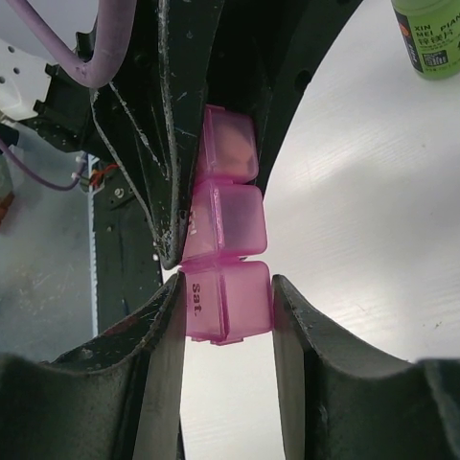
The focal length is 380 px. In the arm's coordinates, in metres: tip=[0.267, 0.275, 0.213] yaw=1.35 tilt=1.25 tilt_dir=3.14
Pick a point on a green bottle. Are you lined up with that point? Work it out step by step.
Green bottle: pixel (437, 28)
Where the gripper would land, going straight down: (233, 284)
Offset right in the image ≈ 0.090 m
Offset up in the image ≈ 0.198 m
Image right, in the arm's axes = (cos(yaw), sin(yaw)) = (cos(1.35), sin(1.35)) = (0.219, 0.976)
Image up, in the arm's axes = (-sin(yaw), cos(yaw)) = (-0.976, 0.219)
Move = offset right × image right + offset up × image up = 0.090 × (0.219, 0.976) + 0.198 × (-0.976, 0.219) = (-0.174, 0.131) m
Target = tip + move = (0.267, 0.275) + (-0.174, 0.131) = (0.093, 0.406) m
Length of the move = √((-0.174)² + 0.131²) = 0.218 m
Lined up (within 0.02 m)? 0.218 ≥ 0.02, so no
